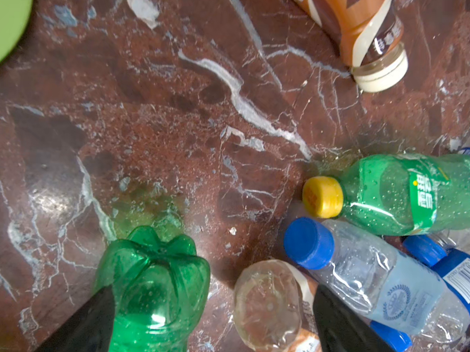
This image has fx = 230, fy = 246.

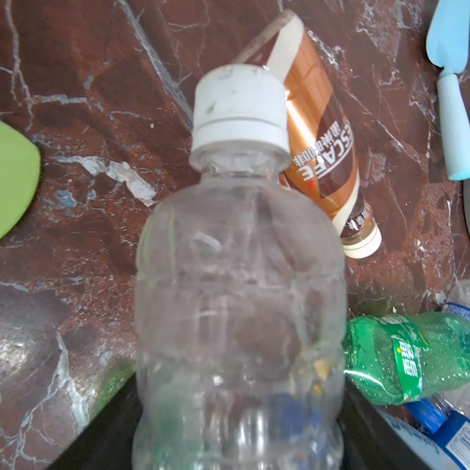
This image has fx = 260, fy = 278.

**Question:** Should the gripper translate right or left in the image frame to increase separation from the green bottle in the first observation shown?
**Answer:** left

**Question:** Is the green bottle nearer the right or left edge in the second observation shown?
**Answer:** right

